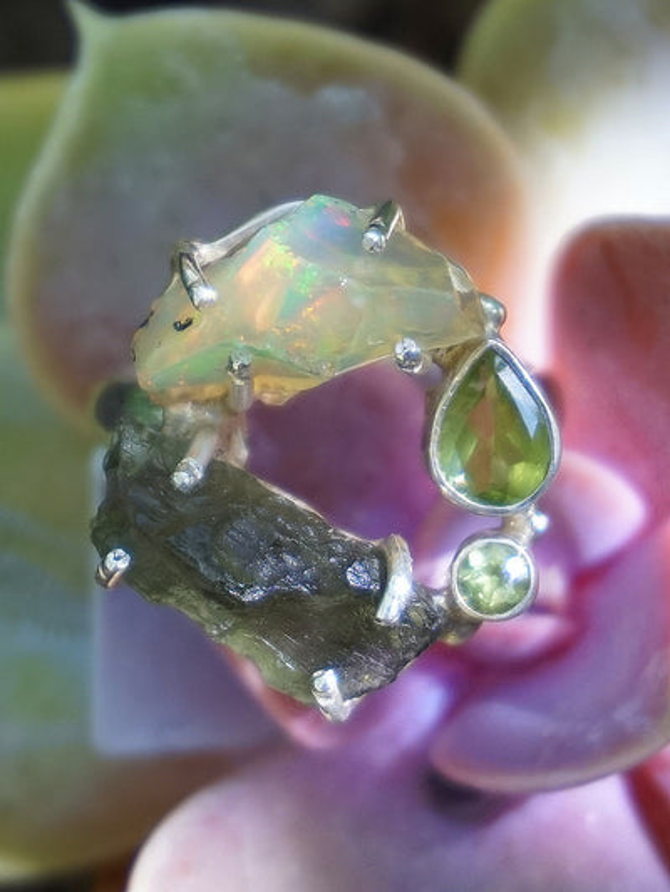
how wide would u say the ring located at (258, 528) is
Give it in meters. Around 0.019 m
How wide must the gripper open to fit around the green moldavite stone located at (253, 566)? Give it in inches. Around 0.3 in
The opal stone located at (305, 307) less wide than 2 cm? Yes
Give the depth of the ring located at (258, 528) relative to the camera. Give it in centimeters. Around 7.0 cm
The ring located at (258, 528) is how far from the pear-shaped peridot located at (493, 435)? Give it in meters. Around 0.011 m
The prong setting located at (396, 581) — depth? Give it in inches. Around 2.7 in
